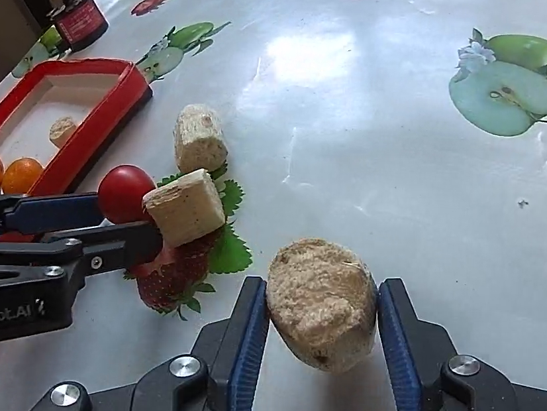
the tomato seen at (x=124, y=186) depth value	0.185 m.
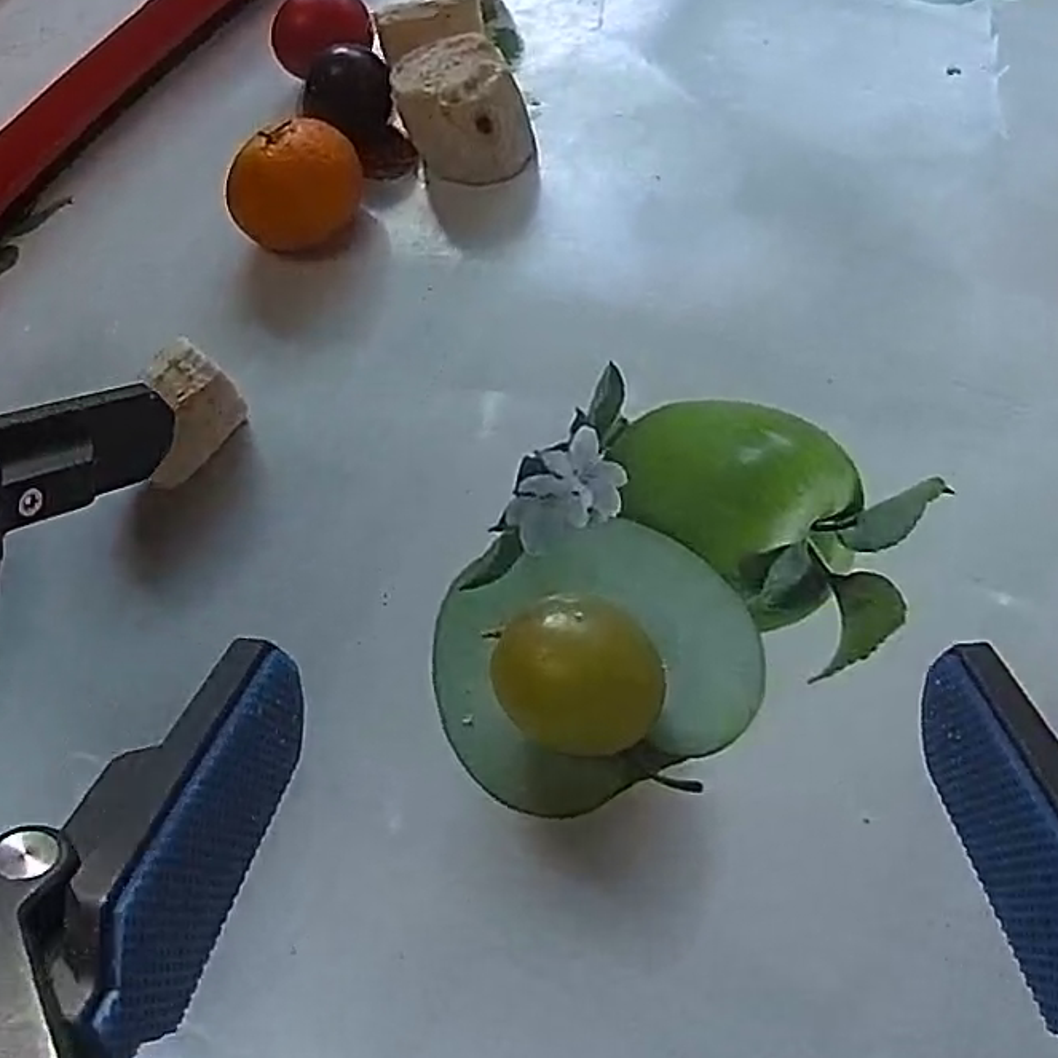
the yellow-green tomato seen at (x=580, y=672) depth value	0.147 m.
